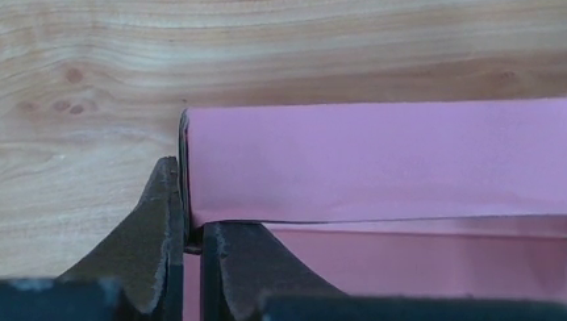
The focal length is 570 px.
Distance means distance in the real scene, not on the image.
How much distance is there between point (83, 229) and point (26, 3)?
0.255 ft

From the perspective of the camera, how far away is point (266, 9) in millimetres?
186

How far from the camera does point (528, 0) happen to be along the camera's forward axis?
7.73 inches

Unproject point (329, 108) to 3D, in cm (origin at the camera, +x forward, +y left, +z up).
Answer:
(10.9, -0.8, 1.0)

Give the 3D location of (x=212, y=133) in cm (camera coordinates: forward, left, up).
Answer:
(10.6, 1.4, 0.5)

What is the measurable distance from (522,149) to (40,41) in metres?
0.14

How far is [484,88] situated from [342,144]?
105 millimetres

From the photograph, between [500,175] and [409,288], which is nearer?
[500,175]

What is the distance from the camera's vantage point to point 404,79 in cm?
19.2

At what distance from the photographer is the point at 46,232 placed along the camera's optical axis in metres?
0.18

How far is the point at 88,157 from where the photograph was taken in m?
0.18

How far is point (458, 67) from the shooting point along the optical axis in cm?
19.4

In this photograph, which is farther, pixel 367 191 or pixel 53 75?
pixel 53 75

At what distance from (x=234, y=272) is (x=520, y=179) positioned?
5.8cm

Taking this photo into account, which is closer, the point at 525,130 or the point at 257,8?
the point at 525,130

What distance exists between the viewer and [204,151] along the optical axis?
0.11 metres

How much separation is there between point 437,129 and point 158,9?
0.11 m

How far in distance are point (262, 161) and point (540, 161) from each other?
50 millimetres

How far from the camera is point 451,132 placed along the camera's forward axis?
0.361 ft

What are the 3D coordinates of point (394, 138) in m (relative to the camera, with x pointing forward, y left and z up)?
(0.108, -0.020, 0.004)

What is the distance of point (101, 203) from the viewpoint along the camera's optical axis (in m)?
0.18
